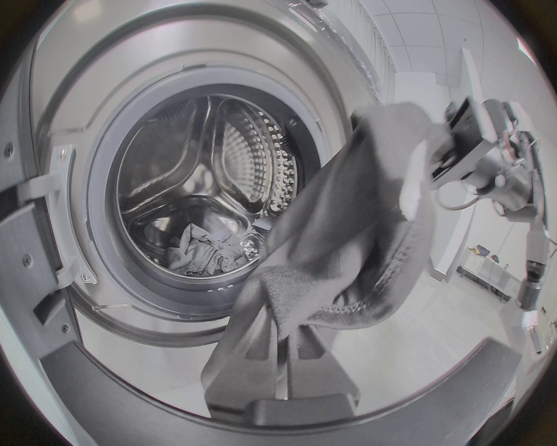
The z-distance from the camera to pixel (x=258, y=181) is 51.9cm.
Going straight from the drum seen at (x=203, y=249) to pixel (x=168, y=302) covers 16.1cm.
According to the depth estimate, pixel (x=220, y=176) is 40.0cm from the camera.
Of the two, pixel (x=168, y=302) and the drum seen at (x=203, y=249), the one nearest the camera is pixel (x=168, y=302).
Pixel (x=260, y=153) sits 47.8cm from the camera.
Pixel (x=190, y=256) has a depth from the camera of 28.8cm.
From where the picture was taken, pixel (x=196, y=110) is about 30.8cm away.
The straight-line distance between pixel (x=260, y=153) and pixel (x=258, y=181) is 9.8cm.
